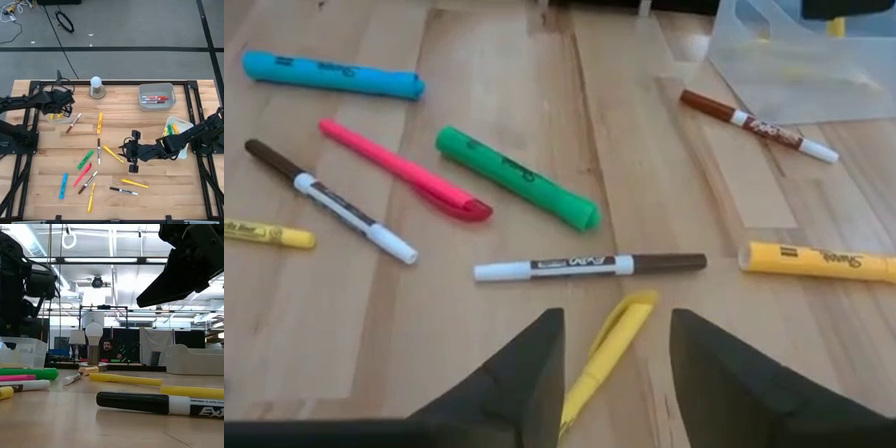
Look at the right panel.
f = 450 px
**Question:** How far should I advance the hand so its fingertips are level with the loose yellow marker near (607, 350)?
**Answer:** 9.6cm

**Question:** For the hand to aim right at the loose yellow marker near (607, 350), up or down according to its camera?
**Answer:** down

